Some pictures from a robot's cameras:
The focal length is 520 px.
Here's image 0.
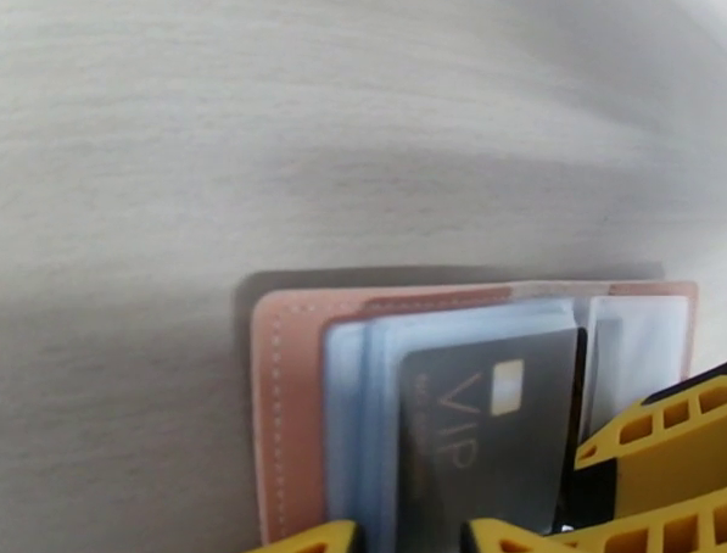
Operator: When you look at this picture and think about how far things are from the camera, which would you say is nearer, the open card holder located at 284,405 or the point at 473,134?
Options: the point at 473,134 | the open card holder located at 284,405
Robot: the open card holder located at 284,405
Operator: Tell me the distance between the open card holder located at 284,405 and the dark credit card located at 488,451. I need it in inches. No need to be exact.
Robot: 2 inches
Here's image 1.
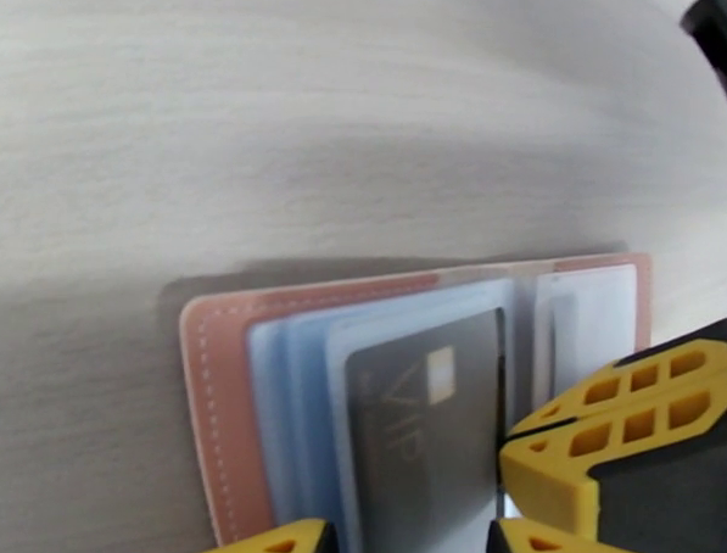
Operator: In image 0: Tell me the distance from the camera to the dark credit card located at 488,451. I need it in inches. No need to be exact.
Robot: 4 inches
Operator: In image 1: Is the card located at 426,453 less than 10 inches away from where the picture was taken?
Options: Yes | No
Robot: Yes
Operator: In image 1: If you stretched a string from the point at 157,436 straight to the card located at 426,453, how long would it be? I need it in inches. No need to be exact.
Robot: 2 inches
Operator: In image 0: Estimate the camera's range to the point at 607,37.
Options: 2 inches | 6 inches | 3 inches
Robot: 6 inches
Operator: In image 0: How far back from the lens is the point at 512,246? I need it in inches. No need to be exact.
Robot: 5 inches
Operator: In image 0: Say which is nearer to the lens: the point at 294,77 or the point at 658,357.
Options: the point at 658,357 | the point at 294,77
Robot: the point at 294,77
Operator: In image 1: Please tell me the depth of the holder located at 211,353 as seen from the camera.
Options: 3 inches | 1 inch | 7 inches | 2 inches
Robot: 3 inches
